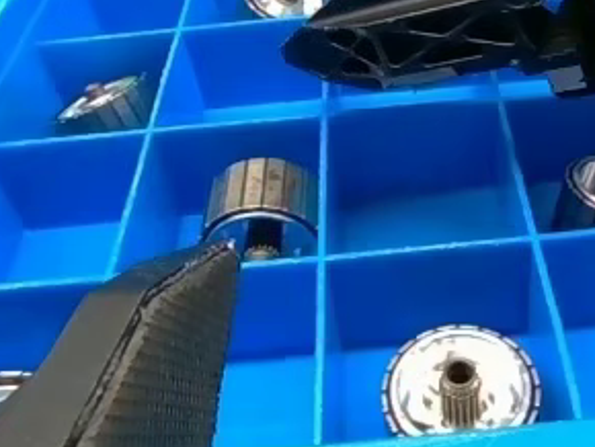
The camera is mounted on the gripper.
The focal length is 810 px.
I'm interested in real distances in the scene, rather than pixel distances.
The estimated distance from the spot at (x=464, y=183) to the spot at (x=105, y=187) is 108 mm.
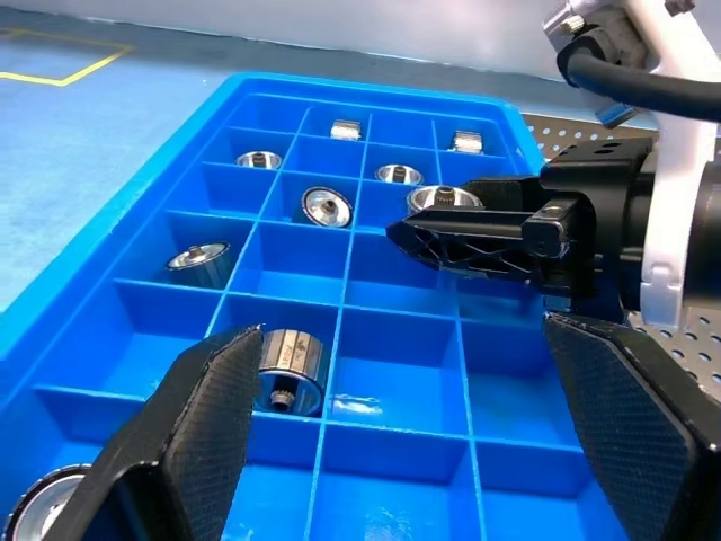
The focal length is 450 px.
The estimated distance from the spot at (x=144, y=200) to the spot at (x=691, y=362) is 298 mm.
